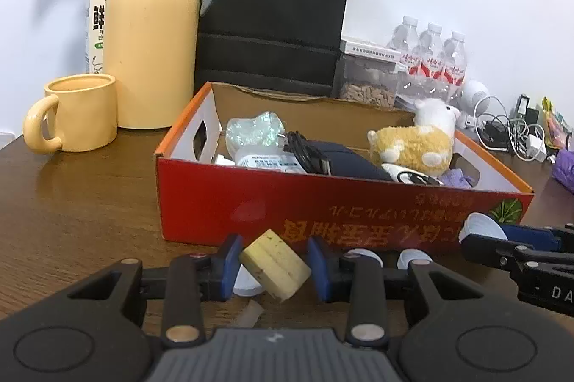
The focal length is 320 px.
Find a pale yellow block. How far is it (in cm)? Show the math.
Pixel: (273, 264)
Endpoints: (258, 282), (291, 249)
Size in pixels = √((291 − 258)² + (282 − 249)²) = 47 px
Actual size ≈ 2.2 cm
Depth = focal length × actual size ÷ size in pixels = 320 × 2.2 ÷ 47 = 15.0 cm
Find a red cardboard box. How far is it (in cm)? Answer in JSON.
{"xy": [278, 207], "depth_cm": 20.9}
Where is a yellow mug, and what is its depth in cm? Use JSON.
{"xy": [75, 114], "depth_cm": 30.5}
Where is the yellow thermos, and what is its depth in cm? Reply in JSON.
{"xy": [151, 34], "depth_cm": 35.7}
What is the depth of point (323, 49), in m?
0.51
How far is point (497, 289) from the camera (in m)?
0.21
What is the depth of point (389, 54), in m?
0.47
